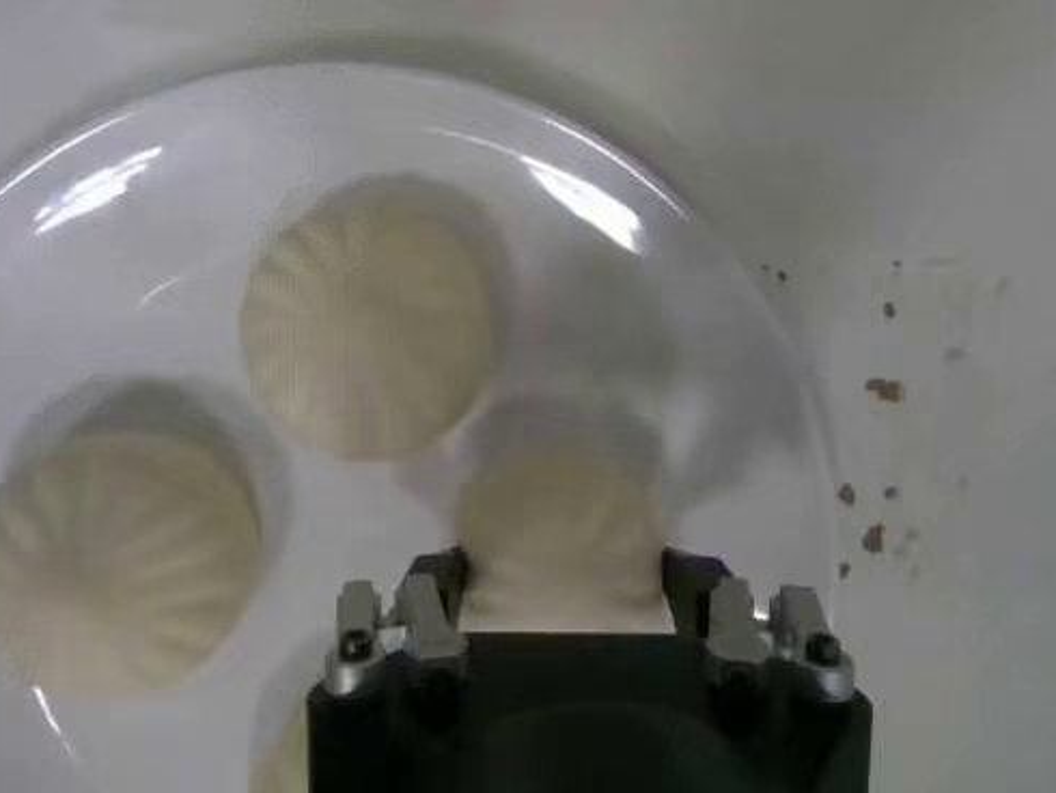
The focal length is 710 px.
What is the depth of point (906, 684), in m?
0.266
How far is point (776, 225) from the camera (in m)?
0.256
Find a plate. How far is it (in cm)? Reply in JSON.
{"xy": [57, 330], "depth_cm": 22.2}
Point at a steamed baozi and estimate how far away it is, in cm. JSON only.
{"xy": [115, 548], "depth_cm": 21.0}
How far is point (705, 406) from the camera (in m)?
0.246
